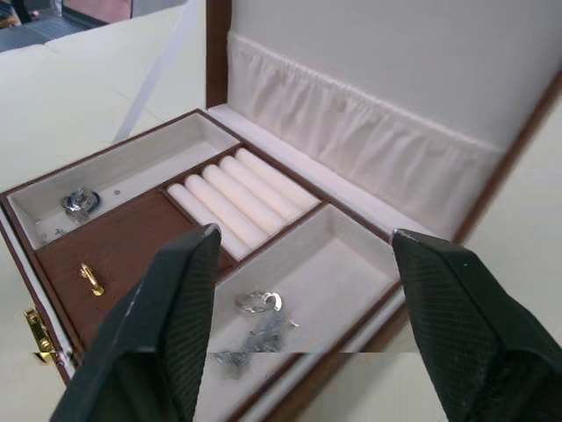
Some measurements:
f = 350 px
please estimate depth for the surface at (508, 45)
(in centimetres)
Approximately 15 centimetres
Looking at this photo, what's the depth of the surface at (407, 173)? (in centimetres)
Approximately 20 centimetres
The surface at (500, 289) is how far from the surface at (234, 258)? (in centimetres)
Approximately 14 centimetres
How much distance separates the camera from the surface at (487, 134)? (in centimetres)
Approximately 16 centimetres
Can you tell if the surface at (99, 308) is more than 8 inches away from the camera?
No
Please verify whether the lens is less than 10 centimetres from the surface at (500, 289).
Yes
